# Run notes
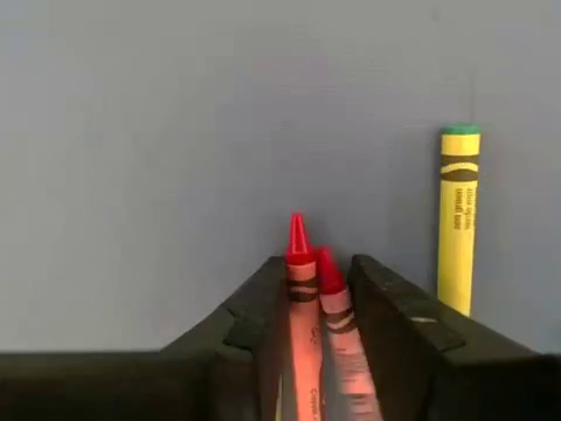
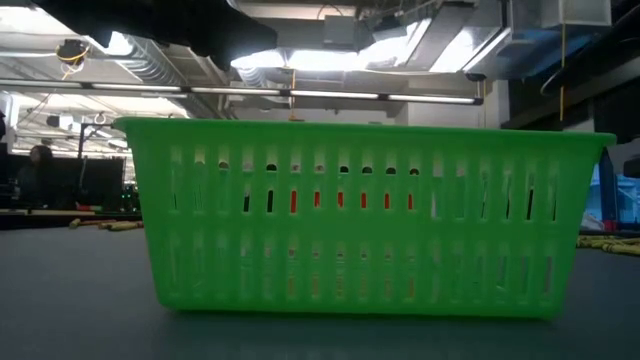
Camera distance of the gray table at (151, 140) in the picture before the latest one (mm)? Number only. 100
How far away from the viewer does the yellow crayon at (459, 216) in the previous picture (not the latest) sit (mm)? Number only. 91
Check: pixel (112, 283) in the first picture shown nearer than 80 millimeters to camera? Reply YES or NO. NO
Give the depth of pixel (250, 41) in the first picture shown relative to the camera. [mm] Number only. 91
